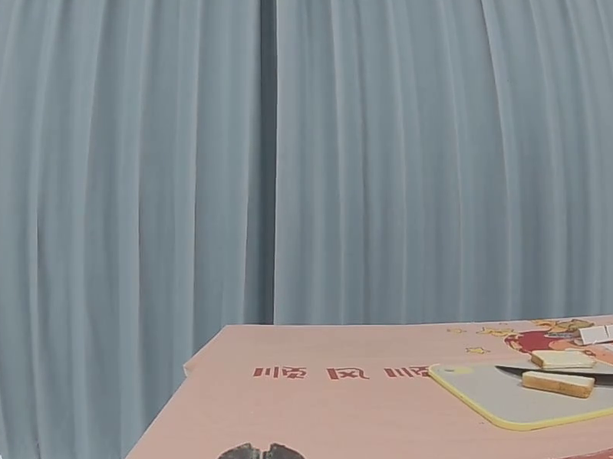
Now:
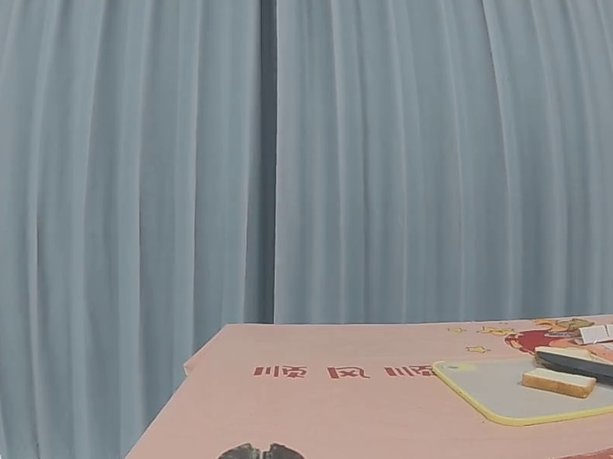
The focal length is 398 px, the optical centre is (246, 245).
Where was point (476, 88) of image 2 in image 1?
[476, 89]
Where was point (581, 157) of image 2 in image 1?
[581, 158]
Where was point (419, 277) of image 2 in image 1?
[418, 278]
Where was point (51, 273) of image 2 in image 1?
[51, 274]
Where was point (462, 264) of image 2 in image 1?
[461, 265]
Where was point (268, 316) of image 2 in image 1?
[267, 317]
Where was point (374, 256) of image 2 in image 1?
[373, 257]
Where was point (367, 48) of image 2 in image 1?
[366, 50]
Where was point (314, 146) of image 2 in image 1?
[313, 147]
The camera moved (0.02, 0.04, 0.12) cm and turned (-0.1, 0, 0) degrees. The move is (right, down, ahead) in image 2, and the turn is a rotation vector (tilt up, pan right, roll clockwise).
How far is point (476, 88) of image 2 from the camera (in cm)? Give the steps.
Same point in image 1: (476, 89)
Lens distortion: too large to triangulate
Depth by eye ≈ 123.6 cm
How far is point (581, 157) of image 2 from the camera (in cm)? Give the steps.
Same point in image 1: (581, 158)
Lens distortion: too large to triangulate
Depth by eye ≈ 120.4 cm
